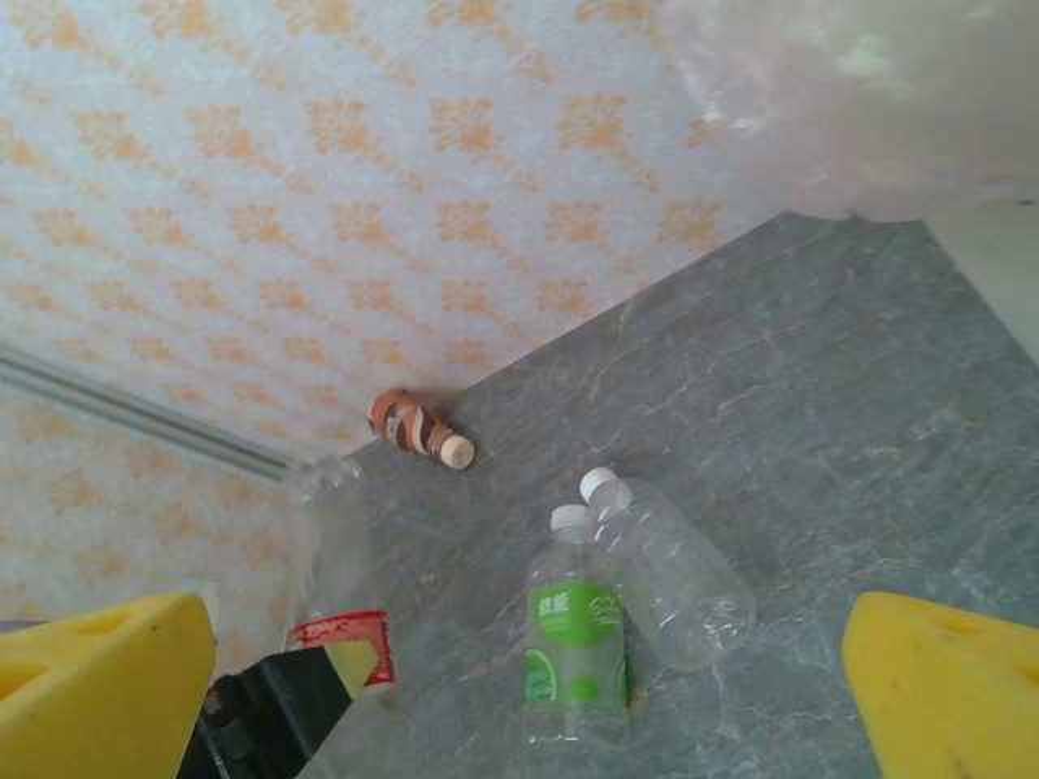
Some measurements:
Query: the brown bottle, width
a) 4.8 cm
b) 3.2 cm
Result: a)
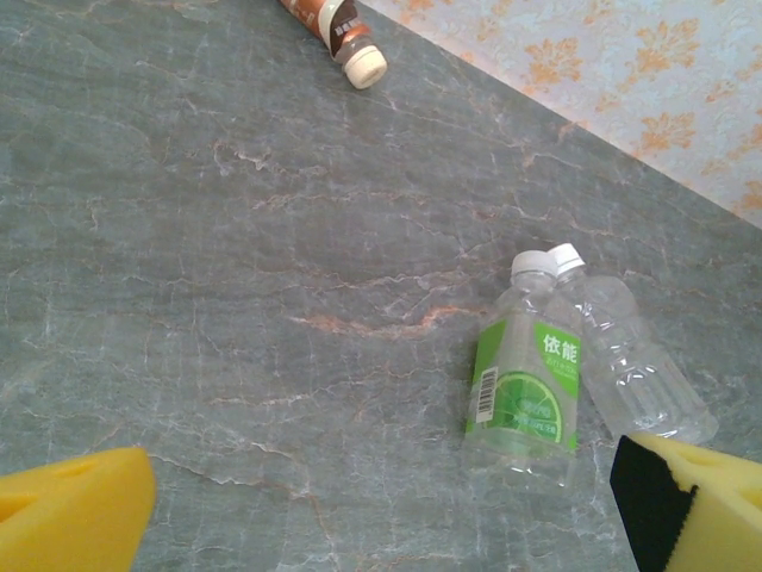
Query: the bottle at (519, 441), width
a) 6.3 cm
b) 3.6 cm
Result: a)
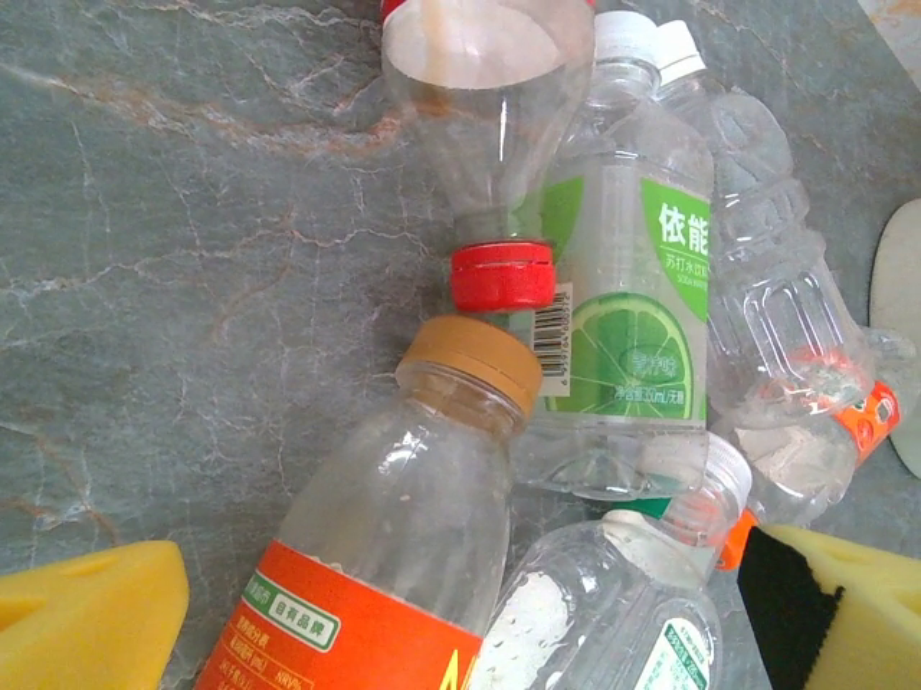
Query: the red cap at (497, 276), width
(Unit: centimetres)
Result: 1.8 cm.
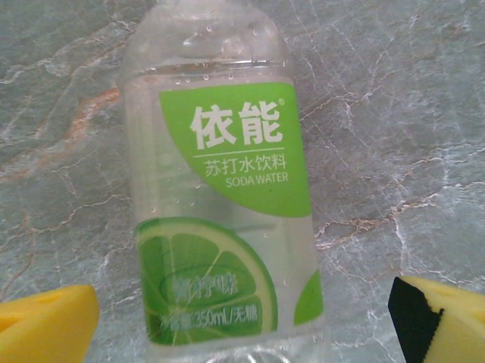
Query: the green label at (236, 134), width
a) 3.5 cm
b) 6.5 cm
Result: a)
